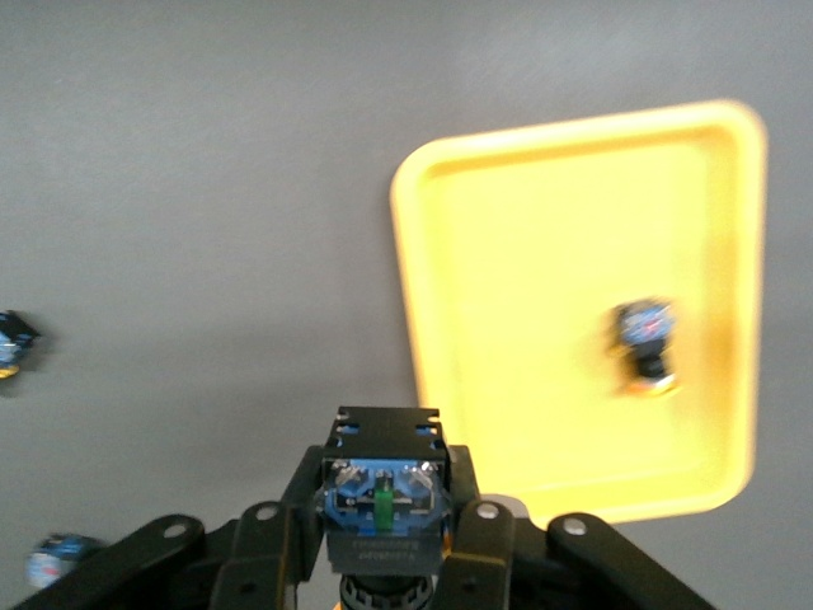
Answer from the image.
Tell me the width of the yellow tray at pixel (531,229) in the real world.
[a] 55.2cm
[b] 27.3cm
[b]
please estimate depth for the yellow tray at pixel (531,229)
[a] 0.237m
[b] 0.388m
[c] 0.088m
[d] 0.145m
[b]
